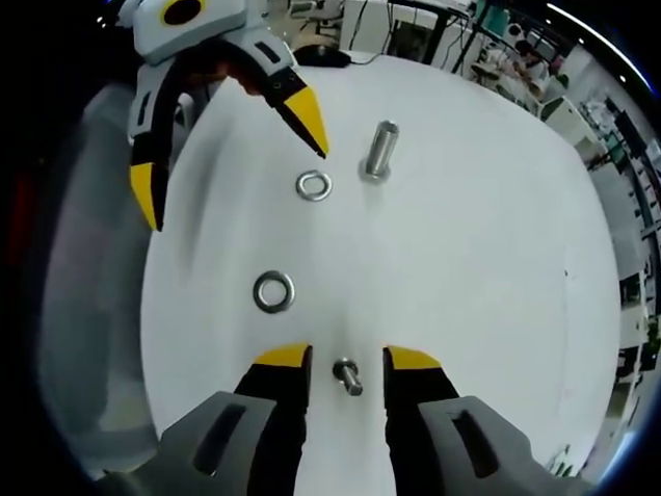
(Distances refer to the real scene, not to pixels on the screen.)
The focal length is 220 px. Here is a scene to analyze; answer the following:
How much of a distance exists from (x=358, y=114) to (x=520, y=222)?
0.876 ft

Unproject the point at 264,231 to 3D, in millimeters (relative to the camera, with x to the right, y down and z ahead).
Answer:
(-60, -15, 196)

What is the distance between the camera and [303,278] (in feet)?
0.605

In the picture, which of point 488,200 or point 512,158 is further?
point 512,158

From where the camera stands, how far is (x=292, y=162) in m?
0.221

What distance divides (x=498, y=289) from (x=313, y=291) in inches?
7.84

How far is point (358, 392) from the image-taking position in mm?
107

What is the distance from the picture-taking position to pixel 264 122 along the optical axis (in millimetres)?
242

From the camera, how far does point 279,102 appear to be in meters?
0.117

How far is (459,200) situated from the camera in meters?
0.220

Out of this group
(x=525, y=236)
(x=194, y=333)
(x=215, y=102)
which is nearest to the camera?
(x=194, y=333)

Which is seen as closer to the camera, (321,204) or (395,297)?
(395,297)

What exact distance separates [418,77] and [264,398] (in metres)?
0.500

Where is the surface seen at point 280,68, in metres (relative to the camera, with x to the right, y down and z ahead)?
(-0.034, -0.118, 0.107)

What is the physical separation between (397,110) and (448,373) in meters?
0.333

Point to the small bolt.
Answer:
[348, 375]

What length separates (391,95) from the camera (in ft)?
0.908

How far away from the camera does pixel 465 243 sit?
0.665 ft
